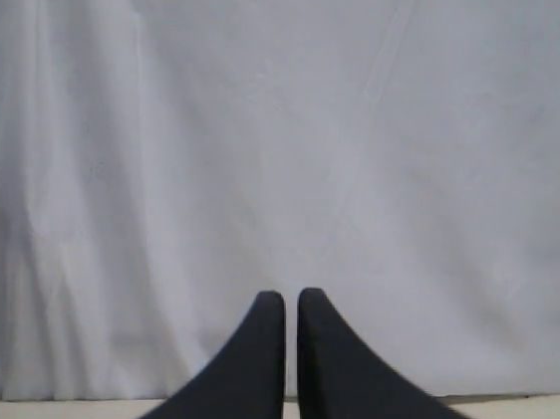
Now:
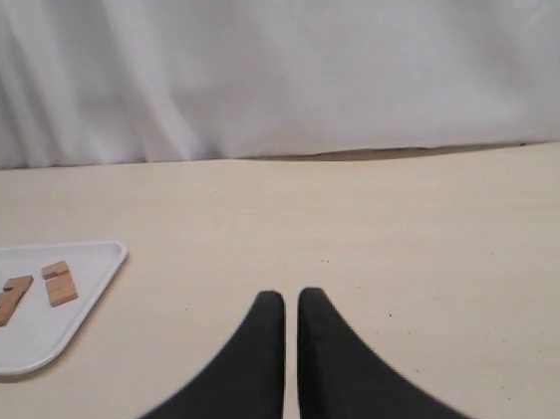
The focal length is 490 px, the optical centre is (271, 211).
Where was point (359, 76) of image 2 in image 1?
[368, 329]
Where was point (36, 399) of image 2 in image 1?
out of view
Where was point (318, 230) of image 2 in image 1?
out of view
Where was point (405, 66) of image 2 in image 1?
[408, 322]
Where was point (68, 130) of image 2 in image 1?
[98, 366]
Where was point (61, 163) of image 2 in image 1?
[86, 397]
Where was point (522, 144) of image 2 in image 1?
[527, 396]
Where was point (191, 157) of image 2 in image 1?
hidden
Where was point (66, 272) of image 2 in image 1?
out of view
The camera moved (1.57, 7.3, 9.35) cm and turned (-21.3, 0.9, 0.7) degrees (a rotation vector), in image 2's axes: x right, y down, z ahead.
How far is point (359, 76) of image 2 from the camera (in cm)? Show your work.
Same point in image 1: (368, 329)
Lens distortion: small
With the camera's turn undone = (368, 329) rotated by (21.3, -0.9, -0.7) degrees = (359, 143)
Shift in y = 143 - 76 = 67 px
Pixels from centre = 143 - 211 = -68 px
Depth = (focal length * move down - pixels from centre * move ahead) / shift = (490 * 7.3 - (-68) * 9.35) / 67 = (3577 - (-635.8)) / 67 = 4212.8 / 67 = 62.9 cm
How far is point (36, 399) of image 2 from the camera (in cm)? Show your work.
Same point in image 1: out of view, so can't triangulate
Estimated depth ≈ 38.7 cm
